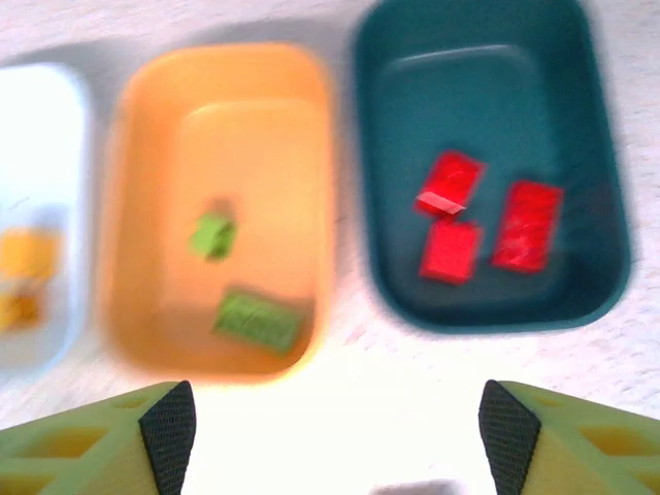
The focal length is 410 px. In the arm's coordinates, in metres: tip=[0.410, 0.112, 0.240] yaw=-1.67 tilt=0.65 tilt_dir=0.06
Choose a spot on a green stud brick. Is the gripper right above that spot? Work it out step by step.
Green stud brick: at (258, 320)
Going straight down, the gripper lands at: (372, 346)
Gap right in the image ~ -0.089 m
Gap up in the image ~ 0.021 m
Image right, in the arm's axes = (cos(yaw), sin(yaw)) = (cos(-1.67), sin(-1.67)) = (-0.099, -0.995)
Image up, in the arm's axes = (-sin(yaw), cos(yaw)) = (0.995, -0.099)
Move = gap right * image right + gap up * image up = -0.089 * (-0.099, -0.995) + 0.021 * (0.995, -0.099) = (0.030, 0.086) m
Target = tip + move = (0.410, 0.112) + (0.030, 0.086) = (0.440, 0.198) m
Length of the move = sqrt(0.030**2 + 0.086**2) = 0.091 m
Lined up (within 0.02 m)? 0.091 >= 0.02, so no
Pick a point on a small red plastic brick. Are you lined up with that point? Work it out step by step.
Small red plastic brick: at (452, 242)
Going straight down, the gripper lands at: (372, 346)
Gap right in the image ~ 0.060 m
Gap up in the image ~ 0.073 m
Image right, in the arm's axes = (cos(yaw), sin(yaw)) = (cos(-1.67), sin(-1.67)) = (-0.099, -0.995)
Image up, in the arm's axes = (-sin(yaw), cos(yaw)) = (0.995, -0.099)
Move = gap right * image right + gap up * image up = 0.060 * (-0.099, -0.995) + 0.073 * (0.995, -0.099) = (0.067, -0.067) m
Target = tip + move = (0.410, 0.112) + (0.067, -0.067) = (0.477, 0.045) m
Length of the move = sqrt(0.067**2 + (-0.067)**2) = 0.095 m
Lined up (within 0.02 m)? 0.095 >= 0.02, so no
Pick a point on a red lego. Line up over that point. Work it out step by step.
Red lego: at (532, 208)
Going straight down, the gripper lands at: (372, 346)
Gap right in the image ~ 0.121 m
Gap up in the image ~ 0.098 m
Image right, in the arm's axes = (cos(yaw), sin(yaw)) = (cos(-1.67), sin(-1.67)) = (-0.099, -0.995)
Image up, in the arm's axes = (-sin(yaw), cos(yaw)) = (0.995, -0.099)
Move = gap right * image right + gap up * image up = 0.121 * (-0.099, -0.995) + 0.098 * (0.995, -0.099) = (0.086, -0.130) m
Target = tip + move = (0.410, 0.112) + (0.086, -0.130) = (0.496, -0.018) m
Length of the move = sqrt(0.086**2 + (-0.130)**2) = 0.156 m
Lined up before the move (within 0.02 m)? 0.156 >= 0.02, so no
